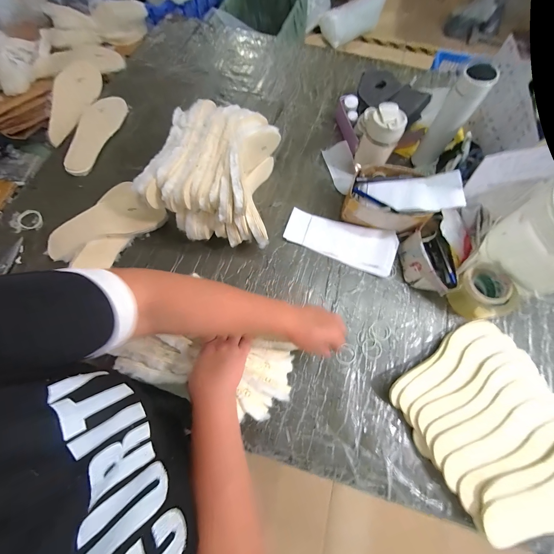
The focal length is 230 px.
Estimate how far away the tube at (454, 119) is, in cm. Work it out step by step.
Edges: (488, 63), (415, 169)
Physical size ≈ 30.7 cm
Size in the image = √((488 - 415)² + (169 - 63)²) = 129 px
Distance from the camera = focal length × physical size / size in the image = 230 × 30.7 / 129 = 54.7 cm
